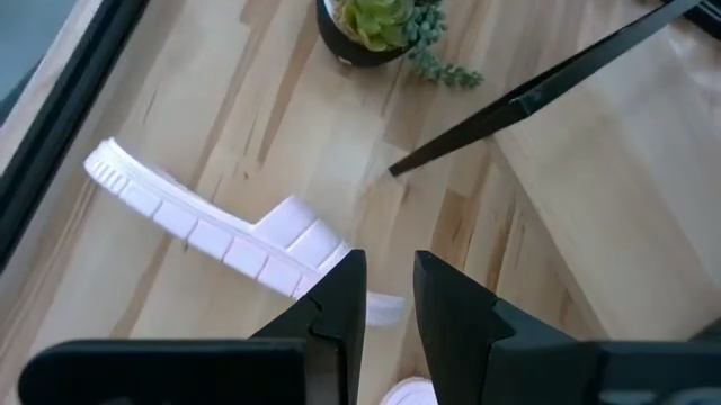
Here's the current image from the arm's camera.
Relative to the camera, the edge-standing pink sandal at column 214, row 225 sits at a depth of twenty-three centimetres.
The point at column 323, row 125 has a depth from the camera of thirty-five centimetres.
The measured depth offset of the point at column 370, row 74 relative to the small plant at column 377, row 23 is eight centimetres.
